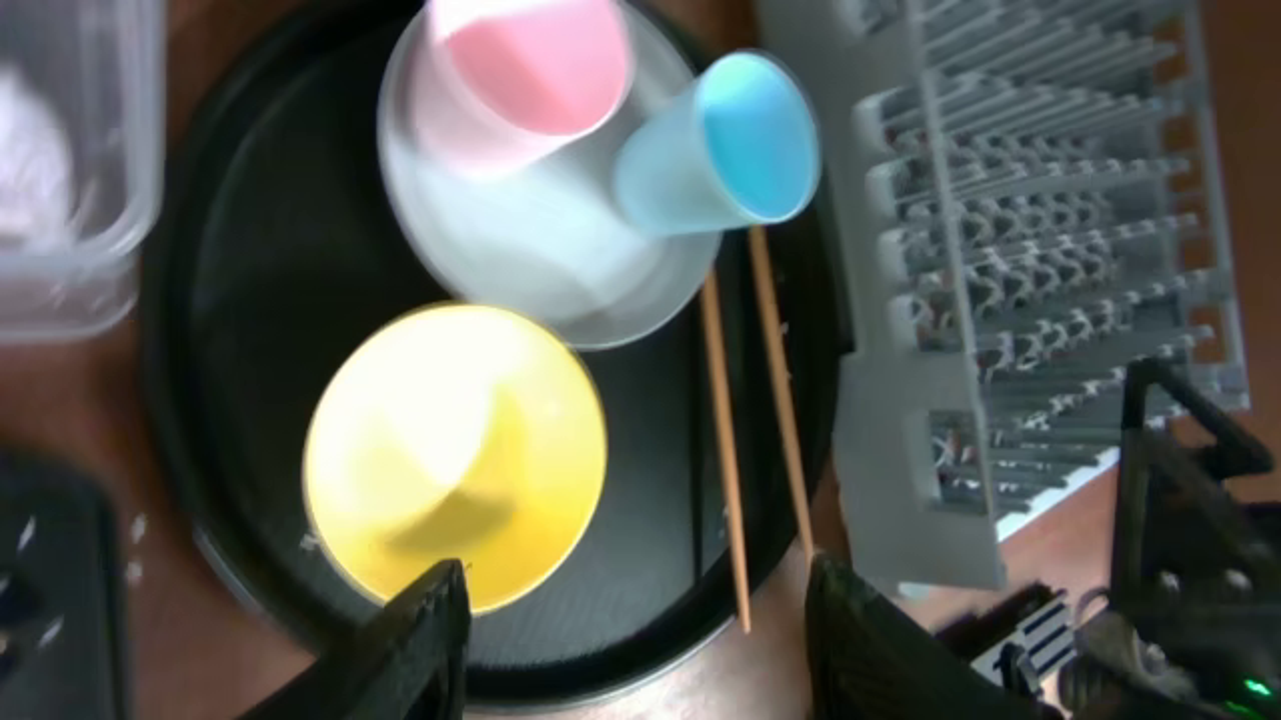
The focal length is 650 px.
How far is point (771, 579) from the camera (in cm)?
40.9
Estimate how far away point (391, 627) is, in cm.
7.1
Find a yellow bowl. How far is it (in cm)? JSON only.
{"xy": [455, 437], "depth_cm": 29.6}
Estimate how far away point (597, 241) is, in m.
0.345
